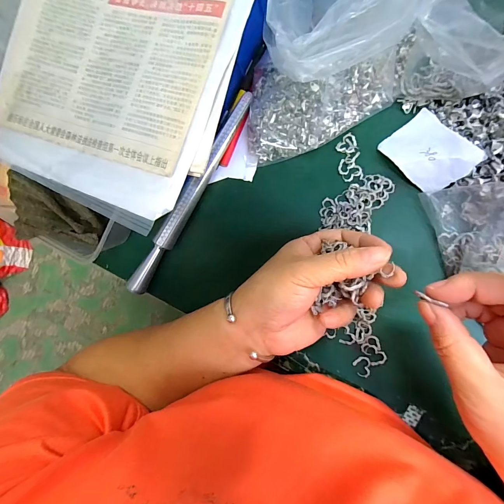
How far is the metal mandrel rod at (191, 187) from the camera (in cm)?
31.9
